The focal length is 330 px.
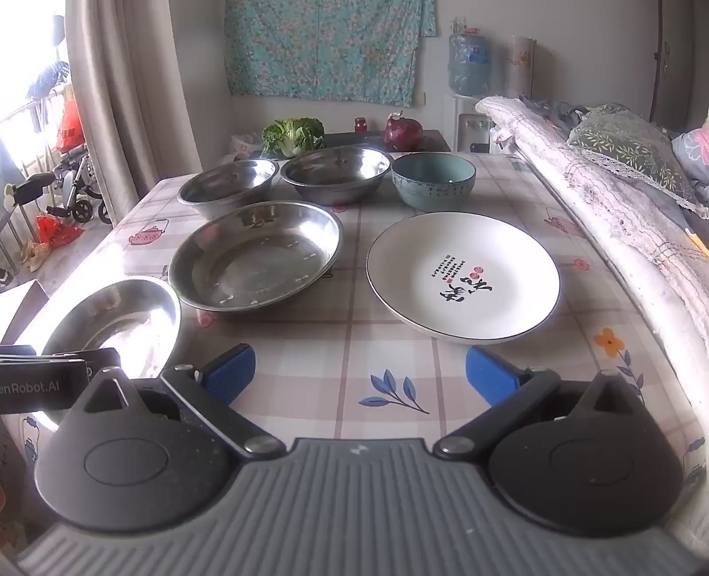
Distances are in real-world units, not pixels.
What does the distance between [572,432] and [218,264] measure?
1.242 ft

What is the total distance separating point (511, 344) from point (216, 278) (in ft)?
1.013

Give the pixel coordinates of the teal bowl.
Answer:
(433, 180)

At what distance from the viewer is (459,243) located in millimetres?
352

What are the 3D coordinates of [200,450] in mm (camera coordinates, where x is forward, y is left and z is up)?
(50, 29, -34)

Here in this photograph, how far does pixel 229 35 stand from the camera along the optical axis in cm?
164.3

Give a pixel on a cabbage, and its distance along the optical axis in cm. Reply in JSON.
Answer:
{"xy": [293, 135], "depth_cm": 74.4}

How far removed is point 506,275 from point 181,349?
0.322 metres

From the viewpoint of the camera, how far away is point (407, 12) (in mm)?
1567

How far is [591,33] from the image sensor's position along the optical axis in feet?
4.439

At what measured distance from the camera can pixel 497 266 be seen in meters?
0.322

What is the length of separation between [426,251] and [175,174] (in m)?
1.850

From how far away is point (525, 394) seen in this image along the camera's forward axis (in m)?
0.071

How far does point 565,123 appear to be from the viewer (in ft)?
2.144

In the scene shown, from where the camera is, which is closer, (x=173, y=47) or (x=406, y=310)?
(x=406, y=310)

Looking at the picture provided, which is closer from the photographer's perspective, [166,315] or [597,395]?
[597,395]

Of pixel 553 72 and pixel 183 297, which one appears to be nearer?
pixel 183 297

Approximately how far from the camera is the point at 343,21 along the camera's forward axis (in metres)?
1.621

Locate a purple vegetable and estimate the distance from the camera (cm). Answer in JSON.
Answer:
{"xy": [403, 128], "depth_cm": 71.6}

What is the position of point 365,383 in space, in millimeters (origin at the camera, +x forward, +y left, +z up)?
(239, -4, -86)
